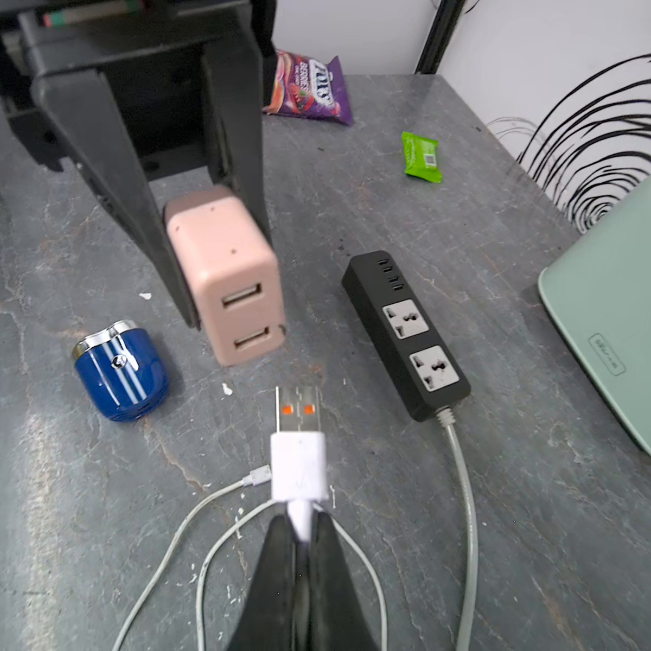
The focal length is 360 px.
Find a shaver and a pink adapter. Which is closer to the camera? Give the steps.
Shaver: at (121, 372), depth ≈ 26.9 cm
Pink adapter: at (224, 264), depth ≈ 10.1 cm
Depths: 10.1 < 26.9
Answer: pink adapter
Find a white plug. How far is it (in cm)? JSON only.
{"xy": [297, 451], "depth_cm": 9.3}
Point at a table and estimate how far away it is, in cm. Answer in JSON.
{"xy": [579, 562], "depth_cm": 28.6}
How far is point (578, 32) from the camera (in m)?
0.495
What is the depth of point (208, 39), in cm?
11.8
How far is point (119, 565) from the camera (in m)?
0.237
